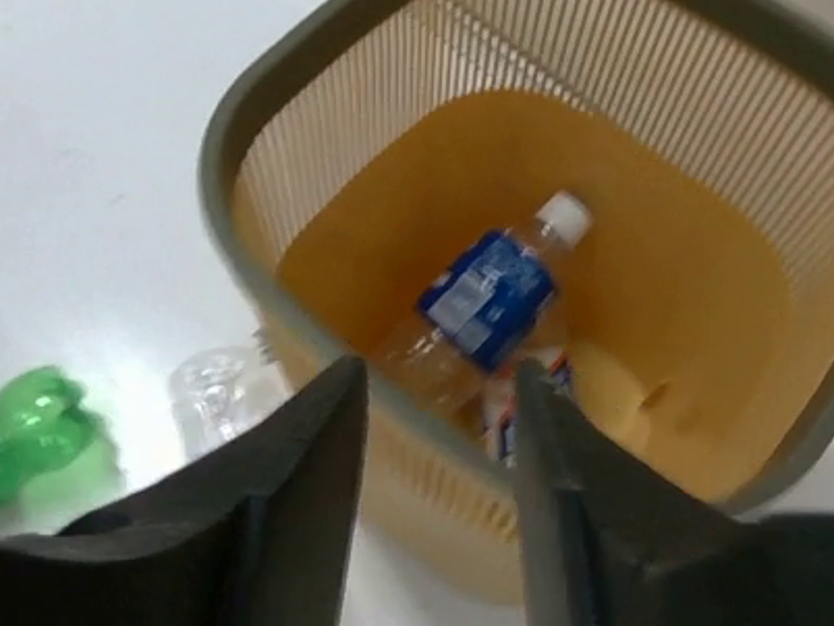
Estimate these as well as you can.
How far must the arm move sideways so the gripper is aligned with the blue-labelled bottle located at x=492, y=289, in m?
right by 0.018 m
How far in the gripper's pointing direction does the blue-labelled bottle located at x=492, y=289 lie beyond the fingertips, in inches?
approx. 8.4 in
